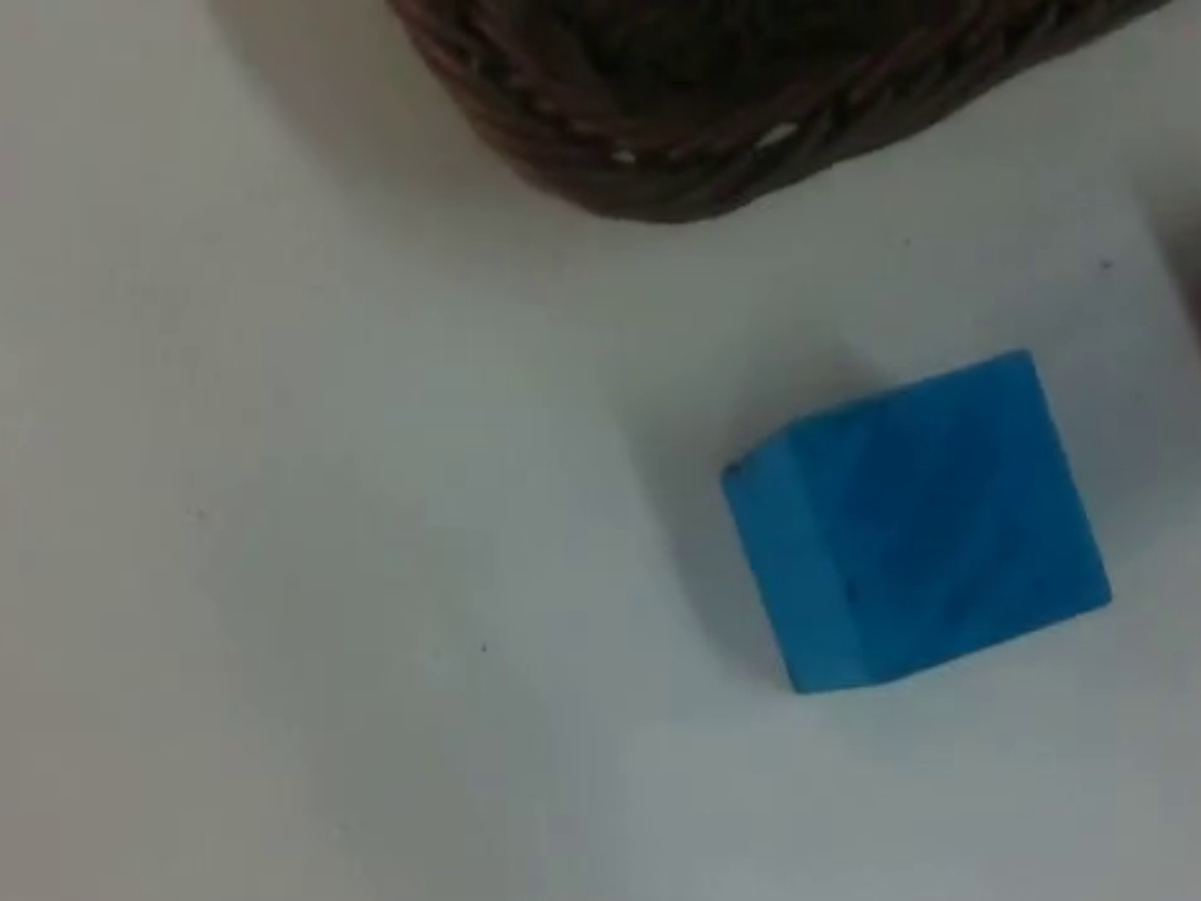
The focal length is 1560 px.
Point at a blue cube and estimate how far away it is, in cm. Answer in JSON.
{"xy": [914, 533], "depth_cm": 27.4}
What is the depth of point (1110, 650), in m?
0.33
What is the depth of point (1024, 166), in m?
0.34
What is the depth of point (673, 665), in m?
0.31
